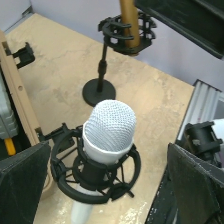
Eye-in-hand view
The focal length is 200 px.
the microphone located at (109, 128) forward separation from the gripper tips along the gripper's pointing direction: 23 mm
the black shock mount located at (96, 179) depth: 198 mm
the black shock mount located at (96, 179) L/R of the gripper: left
